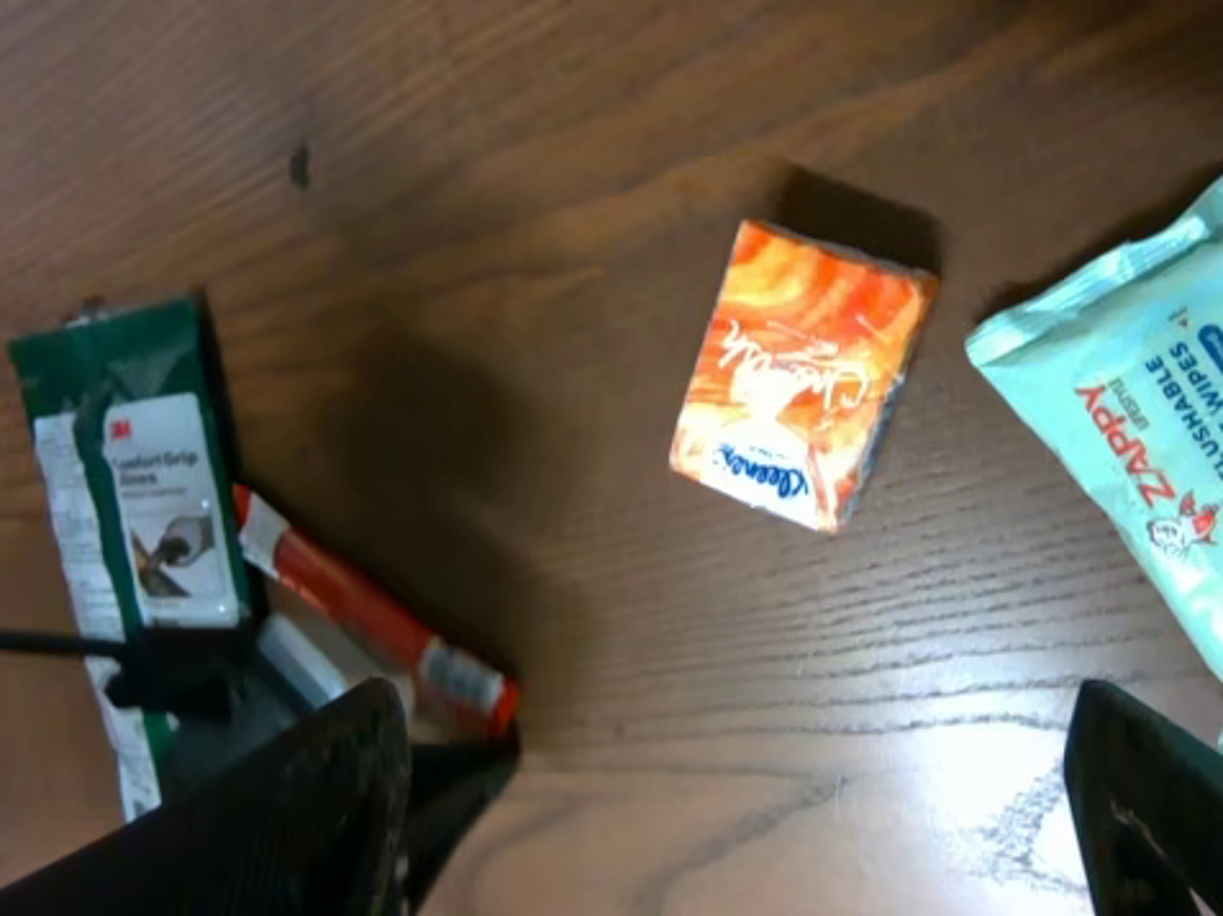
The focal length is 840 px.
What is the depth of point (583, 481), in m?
0.289
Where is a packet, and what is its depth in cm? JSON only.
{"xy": [1211, 368], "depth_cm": 18.9}
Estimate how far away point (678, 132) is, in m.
0.252
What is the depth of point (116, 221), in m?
0.363
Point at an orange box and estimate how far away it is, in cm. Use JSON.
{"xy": [819, 314], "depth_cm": 21.3}
